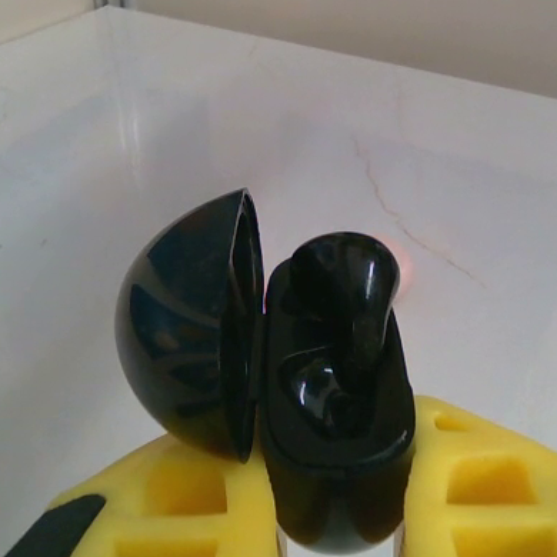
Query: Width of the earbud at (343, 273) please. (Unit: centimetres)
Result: 1.2 centimetres
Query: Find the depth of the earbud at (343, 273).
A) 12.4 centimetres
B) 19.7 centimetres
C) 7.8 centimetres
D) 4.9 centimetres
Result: C
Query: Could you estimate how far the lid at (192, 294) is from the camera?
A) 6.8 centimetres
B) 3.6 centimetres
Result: A
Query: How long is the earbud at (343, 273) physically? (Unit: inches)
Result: 0.7 inches
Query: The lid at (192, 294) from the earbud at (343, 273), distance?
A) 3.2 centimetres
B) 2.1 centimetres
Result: B
